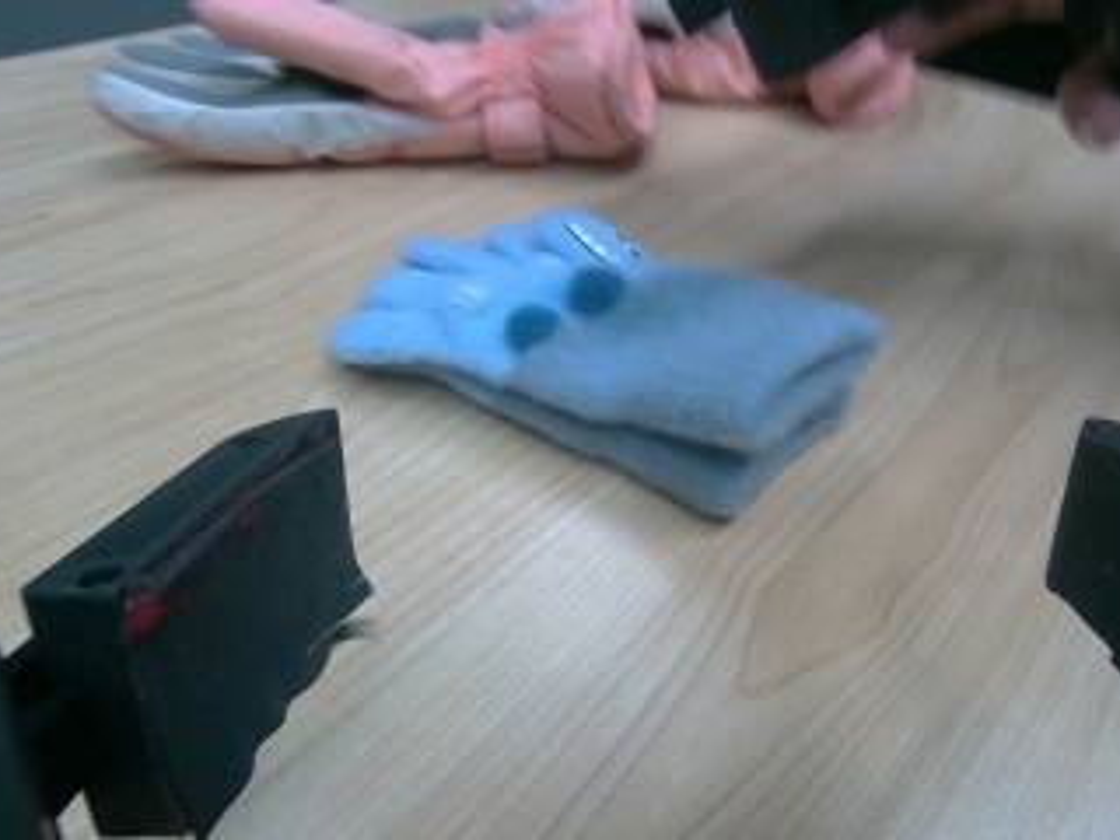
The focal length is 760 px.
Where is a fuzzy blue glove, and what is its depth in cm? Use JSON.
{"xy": [677, 365], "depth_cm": 16.8}
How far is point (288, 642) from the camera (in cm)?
7.8
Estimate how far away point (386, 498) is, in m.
0.17
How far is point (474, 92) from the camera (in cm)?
28.0
